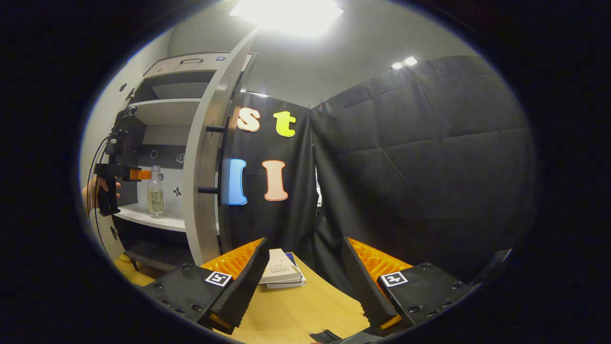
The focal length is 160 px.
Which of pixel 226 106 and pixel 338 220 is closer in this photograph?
pixel 226 106

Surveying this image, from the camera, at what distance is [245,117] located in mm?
918

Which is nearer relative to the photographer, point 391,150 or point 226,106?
point 226,106

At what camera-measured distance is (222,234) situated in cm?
35.0

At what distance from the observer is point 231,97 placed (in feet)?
1.246

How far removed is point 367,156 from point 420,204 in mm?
396

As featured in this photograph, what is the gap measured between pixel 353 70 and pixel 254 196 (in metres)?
2.071

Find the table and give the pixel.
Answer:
(305, 310)

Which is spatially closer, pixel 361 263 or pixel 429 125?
pixel 361 263

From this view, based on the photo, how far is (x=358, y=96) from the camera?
85.2 cm

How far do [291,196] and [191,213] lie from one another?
0.902 metres

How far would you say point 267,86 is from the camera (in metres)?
1.243

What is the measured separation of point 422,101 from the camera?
503 millimetres

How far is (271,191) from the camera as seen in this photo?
95.2 cm

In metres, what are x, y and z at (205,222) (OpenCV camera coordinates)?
(-0.170, 0.090, 0.203)

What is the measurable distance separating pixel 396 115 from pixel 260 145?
2.786ft

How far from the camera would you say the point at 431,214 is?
0.464m

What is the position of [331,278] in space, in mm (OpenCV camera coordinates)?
(174, 807, 810)
